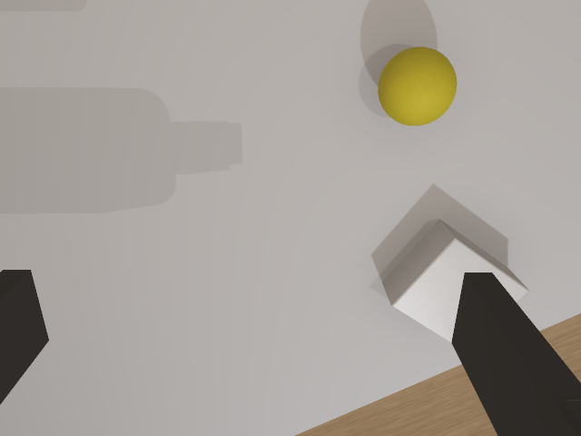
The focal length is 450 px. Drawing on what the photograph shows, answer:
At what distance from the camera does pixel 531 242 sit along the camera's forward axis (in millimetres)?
318

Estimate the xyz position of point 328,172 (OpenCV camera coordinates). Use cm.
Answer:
(2.5, -3.0, 29.4)

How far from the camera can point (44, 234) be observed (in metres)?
0.308

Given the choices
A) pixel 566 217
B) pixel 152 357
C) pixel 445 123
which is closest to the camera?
pixel 445 123

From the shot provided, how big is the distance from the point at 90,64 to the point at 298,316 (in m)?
0.220

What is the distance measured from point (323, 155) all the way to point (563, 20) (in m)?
0.159

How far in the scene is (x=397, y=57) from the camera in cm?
24.3

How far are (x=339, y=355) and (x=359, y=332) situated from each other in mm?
26

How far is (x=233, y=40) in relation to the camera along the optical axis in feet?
0.857

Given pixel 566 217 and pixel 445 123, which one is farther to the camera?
pixel 566 217

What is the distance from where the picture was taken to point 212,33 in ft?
0.851

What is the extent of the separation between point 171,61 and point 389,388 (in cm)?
29.8

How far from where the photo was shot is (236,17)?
25.6 cm

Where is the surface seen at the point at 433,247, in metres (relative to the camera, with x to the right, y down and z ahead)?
(0.094, 0.019, 0.296)

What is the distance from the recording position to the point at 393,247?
12.50 inches

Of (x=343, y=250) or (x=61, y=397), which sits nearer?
(x=343, y=250)

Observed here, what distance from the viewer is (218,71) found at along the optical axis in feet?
0.878
